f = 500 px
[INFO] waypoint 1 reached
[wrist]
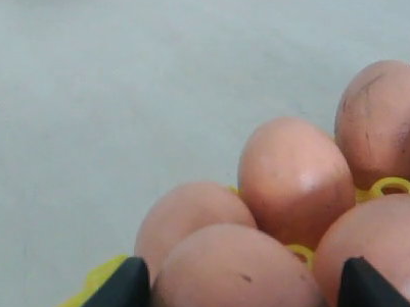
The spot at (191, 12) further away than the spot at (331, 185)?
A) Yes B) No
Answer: A
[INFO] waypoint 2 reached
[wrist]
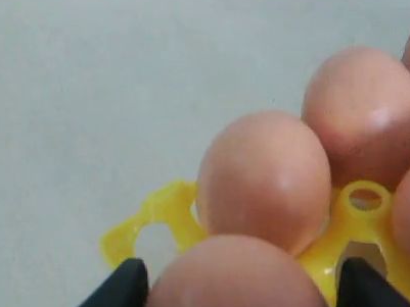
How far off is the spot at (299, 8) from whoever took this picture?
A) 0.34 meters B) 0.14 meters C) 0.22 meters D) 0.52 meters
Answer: A
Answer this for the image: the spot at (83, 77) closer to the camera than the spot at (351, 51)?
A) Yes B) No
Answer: B
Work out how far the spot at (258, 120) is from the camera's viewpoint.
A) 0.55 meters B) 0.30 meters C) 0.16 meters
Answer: C
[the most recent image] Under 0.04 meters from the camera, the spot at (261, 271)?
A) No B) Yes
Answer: A
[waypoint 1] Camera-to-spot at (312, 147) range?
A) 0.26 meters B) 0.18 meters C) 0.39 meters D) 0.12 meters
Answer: B
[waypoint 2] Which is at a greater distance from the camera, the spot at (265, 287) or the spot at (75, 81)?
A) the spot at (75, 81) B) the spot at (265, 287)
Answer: A
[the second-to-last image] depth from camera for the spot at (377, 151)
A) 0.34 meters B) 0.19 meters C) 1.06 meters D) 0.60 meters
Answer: B
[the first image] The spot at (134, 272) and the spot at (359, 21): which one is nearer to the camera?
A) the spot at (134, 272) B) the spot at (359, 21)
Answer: A
